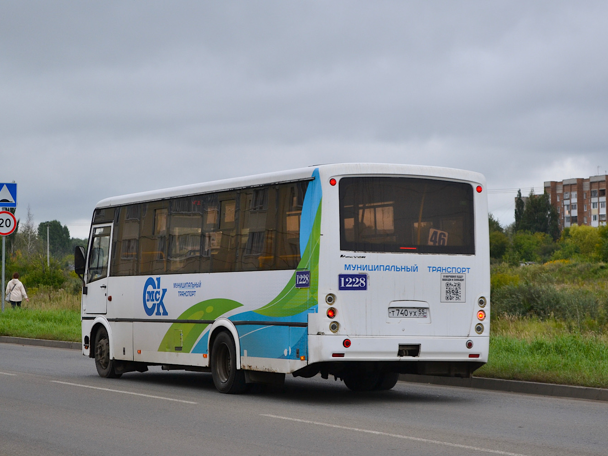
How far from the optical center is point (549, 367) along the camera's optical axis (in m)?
13.8

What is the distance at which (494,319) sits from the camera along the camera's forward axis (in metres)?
24.1

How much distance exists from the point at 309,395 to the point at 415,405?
1941 mm

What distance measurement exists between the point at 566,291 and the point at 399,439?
2582cm

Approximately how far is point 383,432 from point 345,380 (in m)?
4.60

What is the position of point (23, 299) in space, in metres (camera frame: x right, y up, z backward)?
(-10.22, -2.62, -32.26)

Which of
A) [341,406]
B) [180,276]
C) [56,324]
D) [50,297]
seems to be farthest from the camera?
[50,297]

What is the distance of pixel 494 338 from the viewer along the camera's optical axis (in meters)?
17.1

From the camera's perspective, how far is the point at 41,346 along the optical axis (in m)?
24.2

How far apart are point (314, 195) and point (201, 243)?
274 centimetres

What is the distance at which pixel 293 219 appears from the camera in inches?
463

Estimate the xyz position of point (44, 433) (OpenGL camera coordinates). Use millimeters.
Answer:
(-2637, -2092, -9017)

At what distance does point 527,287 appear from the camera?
97.0 feet

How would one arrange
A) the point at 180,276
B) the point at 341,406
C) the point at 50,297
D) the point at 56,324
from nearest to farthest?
the point at 341,406
the point at 180,276
the point at 56,324
the point at 50,297

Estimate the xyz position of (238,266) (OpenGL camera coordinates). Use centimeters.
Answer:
(-94, -55, -1271)

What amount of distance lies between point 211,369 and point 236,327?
0.95 meters

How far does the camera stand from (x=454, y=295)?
11.9m

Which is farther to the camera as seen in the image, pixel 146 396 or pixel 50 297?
pixel 50 297

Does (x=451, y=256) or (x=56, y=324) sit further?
(x=56, y=324)

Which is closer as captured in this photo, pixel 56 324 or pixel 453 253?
pixel 453 253

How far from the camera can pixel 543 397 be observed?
12.6 metres

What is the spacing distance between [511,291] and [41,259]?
85.9 ft

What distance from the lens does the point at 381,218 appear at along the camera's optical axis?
38.2 ft
